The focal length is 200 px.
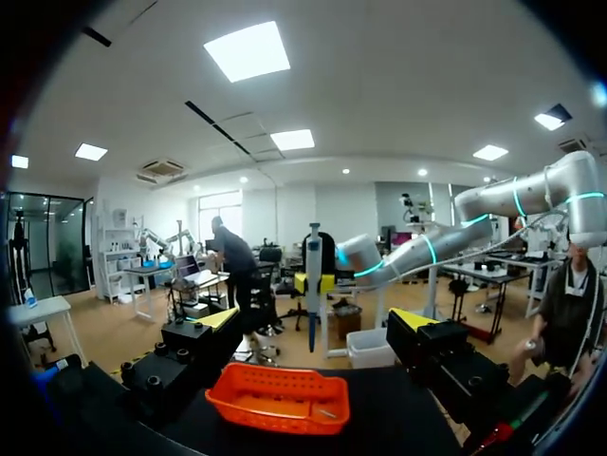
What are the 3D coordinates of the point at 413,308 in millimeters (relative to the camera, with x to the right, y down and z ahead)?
(1519, 1071, 2668)

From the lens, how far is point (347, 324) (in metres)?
2.040

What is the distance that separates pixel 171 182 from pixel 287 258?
329.4cm

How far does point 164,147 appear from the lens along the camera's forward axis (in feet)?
7.429

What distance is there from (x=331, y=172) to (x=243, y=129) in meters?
2.356

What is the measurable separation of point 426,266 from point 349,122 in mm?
2500

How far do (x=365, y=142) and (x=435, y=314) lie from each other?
2782 millimetres

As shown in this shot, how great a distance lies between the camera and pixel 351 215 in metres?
5.085

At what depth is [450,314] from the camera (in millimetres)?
2191

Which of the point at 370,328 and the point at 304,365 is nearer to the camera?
the point at 304,365

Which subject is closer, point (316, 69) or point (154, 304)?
point (316, 69)

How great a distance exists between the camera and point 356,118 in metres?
2.257

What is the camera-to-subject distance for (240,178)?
4.182 meters

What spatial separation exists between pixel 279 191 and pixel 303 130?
278.5 cm

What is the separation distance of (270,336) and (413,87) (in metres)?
3.205

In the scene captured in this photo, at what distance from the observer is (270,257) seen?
2.400m

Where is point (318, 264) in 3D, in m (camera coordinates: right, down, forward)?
(0.008, 0.042, 0.313)

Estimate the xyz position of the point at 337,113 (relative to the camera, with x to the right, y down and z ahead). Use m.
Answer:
(0.299, -1.548, 2.159)

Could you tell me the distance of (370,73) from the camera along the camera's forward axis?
138.5 cm

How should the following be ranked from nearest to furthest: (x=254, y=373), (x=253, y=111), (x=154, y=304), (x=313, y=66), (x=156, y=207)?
(x=254, y=373) → (x=313, y=66) → (x=253, y=111) → (x=154, y=304) → (x=156, y=207)

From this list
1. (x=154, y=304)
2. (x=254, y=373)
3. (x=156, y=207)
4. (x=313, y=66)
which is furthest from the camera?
(x=156, y=207)

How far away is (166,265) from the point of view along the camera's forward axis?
245.8 centimetres
